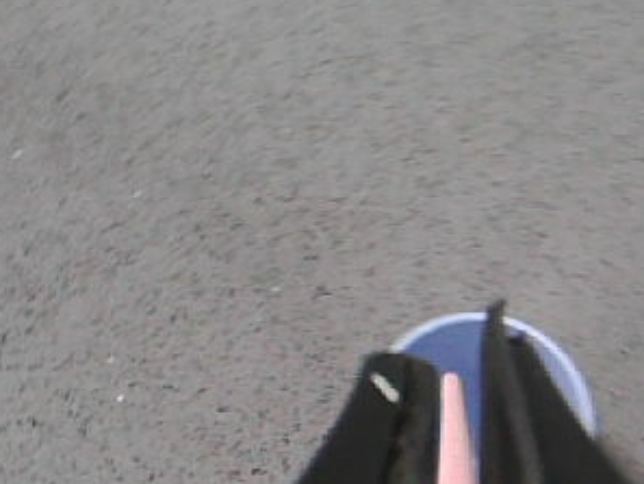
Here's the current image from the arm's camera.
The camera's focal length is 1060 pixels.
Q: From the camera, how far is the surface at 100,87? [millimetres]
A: 614 mm.
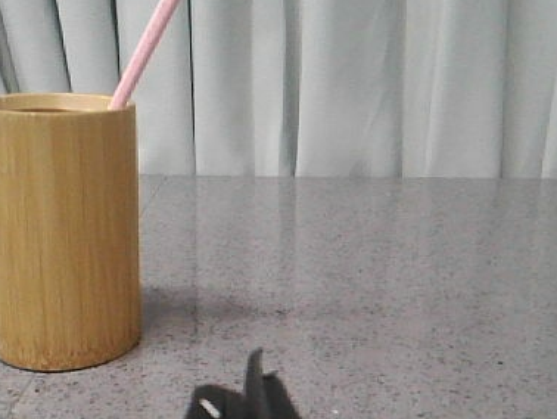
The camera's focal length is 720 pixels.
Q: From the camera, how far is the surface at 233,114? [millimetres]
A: 773 mm.
